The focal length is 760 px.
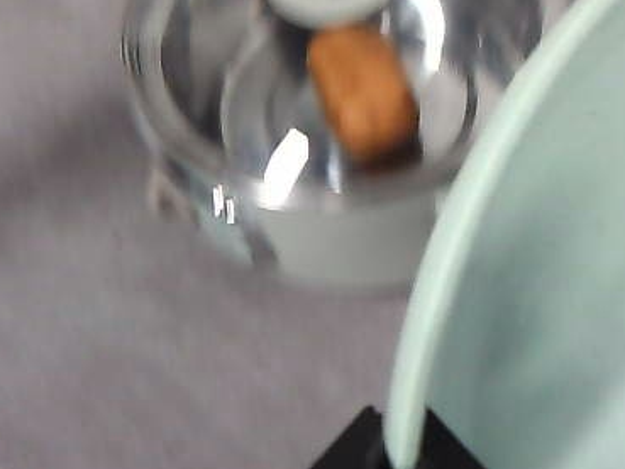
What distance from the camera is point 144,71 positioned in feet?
1.36

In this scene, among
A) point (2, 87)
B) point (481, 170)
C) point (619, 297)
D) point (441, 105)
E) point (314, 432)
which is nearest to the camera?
point (481, 170)

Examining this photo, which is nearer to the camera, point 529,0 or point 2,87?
point 529,0

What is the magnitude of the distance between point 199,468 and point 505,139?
38.8 cm

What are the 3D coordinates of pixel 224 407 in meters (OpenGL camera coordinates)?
(-0.051, -0.101, -0.454)

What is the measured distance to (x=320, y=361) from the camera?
17.85 inches

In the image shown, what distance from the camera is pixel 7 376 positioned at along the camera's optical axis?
19.28 inches

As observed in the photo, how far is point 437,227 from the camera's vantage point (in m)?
0.10

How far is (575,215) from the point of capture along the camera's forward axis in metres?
0.14

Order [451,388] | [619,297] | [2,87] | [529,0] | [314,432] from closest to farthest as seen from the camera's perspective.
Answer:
[451,388] < [619,297] < [529,0] < [314,432] < [2,87]

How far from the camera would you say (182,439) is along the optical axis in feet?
1.48

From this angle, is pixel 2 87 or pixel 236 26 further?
pixel 2 87

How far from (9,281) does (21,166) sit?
0.281 feet

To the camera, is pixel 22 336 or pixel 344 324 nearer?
pixel 344 324

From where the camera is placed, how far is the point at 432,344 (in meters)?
0.09

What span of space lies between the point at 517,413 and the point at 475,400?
1.3 centimetres

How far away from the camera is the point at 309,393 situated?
17.60 inches

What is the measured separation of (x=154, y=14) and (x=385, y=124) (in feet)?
0.46

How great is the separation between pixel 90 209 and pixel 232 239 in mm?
152

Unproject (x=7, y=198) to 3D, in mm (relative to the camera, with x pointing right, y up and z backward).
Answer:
(-204, 24, -545)

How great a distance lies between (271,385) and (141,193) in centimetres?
16.4

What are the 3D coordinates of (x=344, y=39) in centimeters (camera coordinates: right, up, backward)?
(1.8, 10.8, -42.7)

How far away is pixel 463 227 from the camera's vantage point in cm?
9.2
